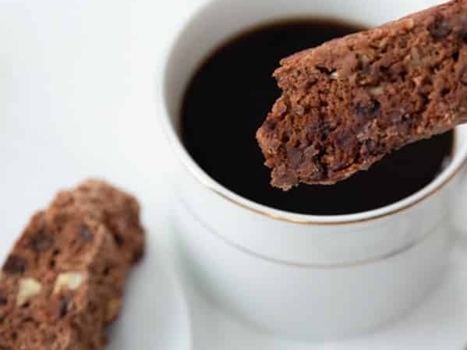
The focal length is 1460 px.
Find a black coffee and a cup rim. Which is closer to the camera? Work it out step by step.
Black coffee: at (249, 103), depth ≈ 39.2 cm
Cup rim: at (270, 210), depth ≈ 34.9 cm
Compare the depths: 34.9 < 39.2
Answer: cup rim
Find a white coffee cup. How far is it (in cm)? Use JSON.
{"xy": [288, 243], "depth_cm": 35.7}
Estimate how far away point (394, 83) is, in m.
0.321
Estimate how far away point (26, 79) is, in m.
0.446
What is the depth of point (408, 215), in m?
0.355
